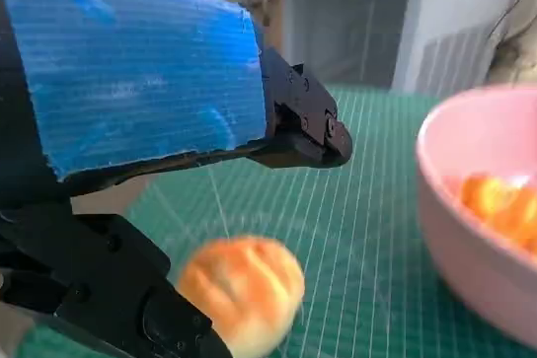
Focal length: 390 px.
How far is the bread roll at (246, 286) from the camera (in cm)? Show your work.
True size ≈ 7.0 cm
Opposite edges: (211, 241), (285, 336)
Size in pixels = √((285 − 211)² + (336 − 241)²) = 120 px
Distance from the camera = focal length × true size ÷ size in pixels = 390 × 7.0 ÷ 120 = 22.8 cm
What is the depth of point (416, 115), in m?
0.432
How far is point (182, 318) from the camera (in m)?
0.096
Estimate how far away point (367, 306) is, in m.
0.246
